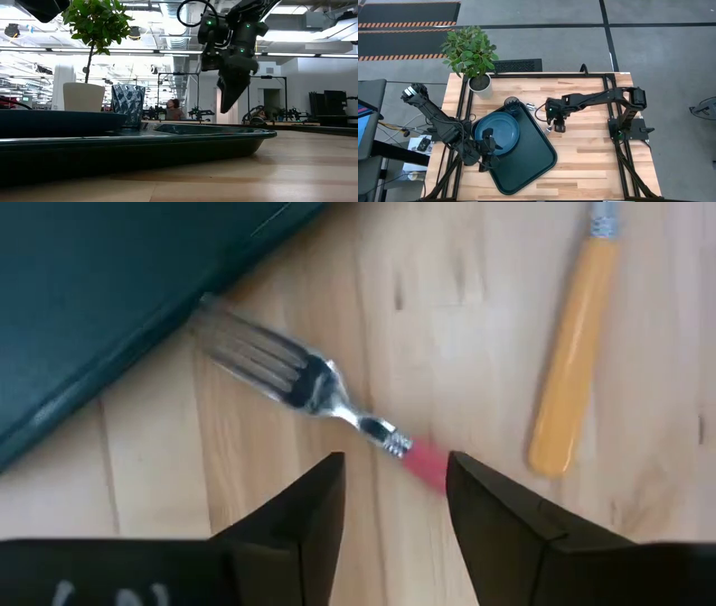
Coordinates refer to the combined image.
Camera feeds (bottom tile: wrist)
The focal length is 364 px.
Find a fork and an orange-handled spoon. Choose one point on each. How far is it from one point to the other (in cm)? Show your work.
Fork: at (314, 394), depth ~ 14.9 cm
Orange-handled spoon: at (570, 348), depth ~ 14.6 cm
Offset across the image ~ 10.6 cm
Depth offset = 14.9 - 14.6 = 0.3 cm
Total distance = sqrt(offset across the image**2 + depth offset**2) = sqrt(10.6**2 + 0.3**2) = 10.6 cm
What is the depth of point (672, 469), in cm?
15.2
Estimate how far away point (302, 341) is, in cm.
15.2
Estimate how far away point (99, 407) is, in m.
0.159
